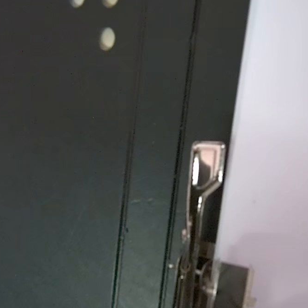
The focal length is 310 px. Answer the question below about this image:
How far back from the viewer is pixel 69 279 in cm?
13.0

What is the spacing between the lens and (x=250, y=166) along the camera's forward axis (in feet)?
0.325

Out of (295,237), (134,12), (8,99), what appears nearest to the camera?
(295,237)

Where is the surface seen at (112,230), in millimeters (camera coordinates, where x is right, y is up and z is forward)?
(-15, -28, 121)

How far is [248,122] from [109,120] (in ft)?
0.171

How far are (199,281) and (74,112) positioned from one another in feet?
0.252

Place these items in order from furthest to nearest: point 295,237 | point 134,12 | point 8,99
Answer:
point 8,99 → point 134,12 → point 295,237

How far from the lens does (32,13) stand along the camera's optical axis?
136 millimetres

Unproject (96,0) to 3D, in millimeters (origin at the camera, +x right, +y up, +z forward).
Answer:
(-21, 54, 123)

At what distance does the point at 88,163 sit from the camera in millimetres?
125

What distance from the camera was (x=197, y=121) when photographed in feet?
0.351

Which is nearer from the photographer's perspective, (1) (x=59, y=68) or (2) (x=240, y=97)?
(2) (x=240, y=97)

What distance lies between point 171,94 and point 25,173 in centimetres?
7.2

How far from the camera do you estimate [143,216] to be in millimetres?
116

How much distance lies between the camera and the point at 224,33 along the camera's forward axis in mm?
103

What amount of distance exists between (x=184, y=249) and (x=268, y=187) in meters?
0.036

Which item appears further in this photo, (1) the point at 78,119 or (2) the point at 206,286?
(1) the point at 78,119

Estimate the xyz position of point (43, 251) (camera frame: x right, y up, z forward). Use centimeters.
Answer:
(-4.5, -3.9, 13.5)

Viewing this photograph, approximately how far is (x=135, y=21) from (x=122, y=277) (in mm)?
90

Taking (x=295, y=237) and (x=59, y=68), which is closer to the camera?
(x=295, y=237)

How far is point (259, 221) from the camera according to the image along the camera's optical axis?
9.8 cm

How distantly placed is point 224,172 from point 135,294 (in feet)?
0.185

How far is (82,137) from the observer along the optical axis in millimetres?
126
